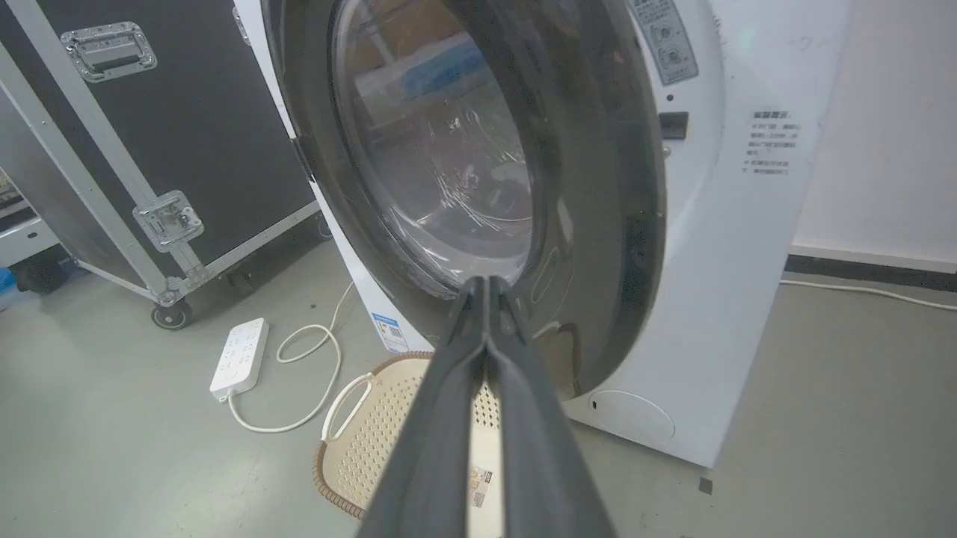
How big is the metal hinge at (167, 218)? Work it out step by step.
Physical size: about 11.5 cm
Endpoints: (156, 199), (180, 241)
Apparent size = sqrt((180 - 156)^2 + (241 - 199)^2) = 48 px
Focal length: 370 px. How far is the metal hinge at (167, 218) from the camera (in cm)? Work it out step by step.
Distance from the camera = focal length * physical size / apparent size = 370 * 11.5 / 48 = 88.6 cm
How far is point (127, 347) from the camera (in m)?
1.067
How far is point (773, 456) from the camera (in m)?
0.501
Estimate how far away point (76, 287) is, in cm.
154.7
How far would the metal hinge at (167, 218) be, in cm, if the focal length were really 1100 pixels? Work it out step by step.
Distance from the camera = focal length * physical size / apparent size = 1100 * 11.5 / 48 = 263.5 cm
